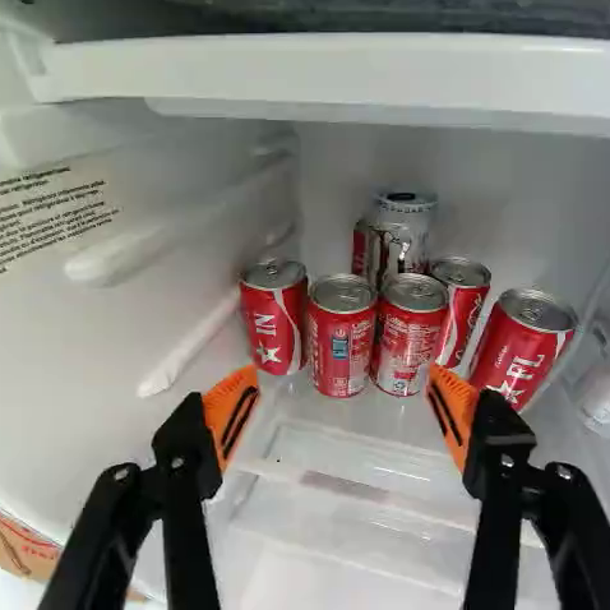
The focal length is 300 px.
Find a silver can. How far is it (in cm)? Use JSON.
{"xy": [400, 221], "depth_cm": 25.5}
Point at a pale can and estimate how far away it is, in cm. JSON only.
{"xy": [341, 322], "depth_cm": 22.2}
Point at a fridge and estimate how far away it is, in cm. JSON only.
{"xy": [121, 151], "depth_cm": 15.1}
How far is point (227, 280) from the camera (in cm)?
25.7
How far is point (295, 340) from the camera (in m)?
0.270
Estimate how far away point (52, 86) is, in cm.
11.8
